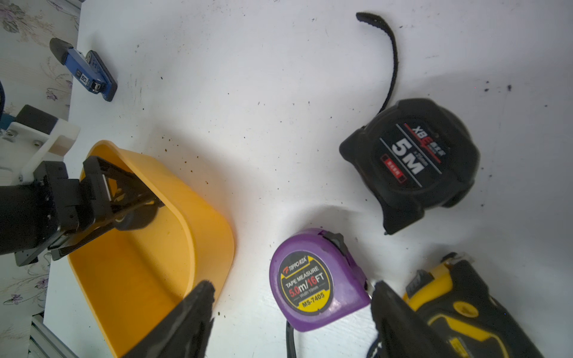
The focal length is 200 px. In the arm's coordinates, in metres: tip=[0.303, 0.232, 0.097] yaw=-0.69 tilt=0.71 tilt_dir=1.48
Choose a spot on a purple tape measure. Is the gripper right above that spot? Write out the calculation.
Purple tape measure: at (319, 284)
Where the gripper would land: (324, 259)
Error right in the picture ~ -0.004 m
Error up in the picture ~ -0.017 m
Picture right, in the arm's axes = (cos(yaw), sin(yaw)) = (cos(-0.69), sin(-0.69)) = (0.771, -0.637)
Picture up, in the arm's axes = (-sin(yaw), cos(yaw)) = (0.637, 0.771)
Move = error right * picture right + error up * picture up = -0.004 * (0.771, -0.637) + (-0.017) * (0.637, 0.771) = (-0.014, -0.011) m
New position = tip + move = (0.303, 0.232) + (-0.014, -0.011) = (0.289, 0.221) m
Length of the move = sqrt((-0.014)**2 + (-0.011)**2) = 0.018 m
Lined up (within 0.02 m)? 0.018 < 0.02, so yes
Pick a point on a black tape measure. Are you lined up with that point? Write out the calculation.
Black tape measure: at (412, 154)
Where the gripper would land: (324, 259)
Error right in the picture ~ 0.059 m
Error up in the picture ~ 0.067 m
Picture right, in the arm's axes = (cos(yaw), sin(yaw)) = (cos(-0.69), sin(-0.69)) = (0.771, -0.637)
Picture up, in the arm's axes = (-sin(yaw), cos(yaw)) = (0.637, 0.771)
Move = error right * picture right + error up * picture up = 0.059 * (0.771, -0.637) + 0.067 * (0.637, 0.771) = (0.088, 0.014) m
New position = tip + move = (0.303, 0.232) + (0.088, 0.014) = (0.391, 0.246) m
Length of the move = sqrt(0.088**2 + 0.014**2) = 0.089 m
Lined up (within 0.02 m)? 0.089 >= 0.02, so no
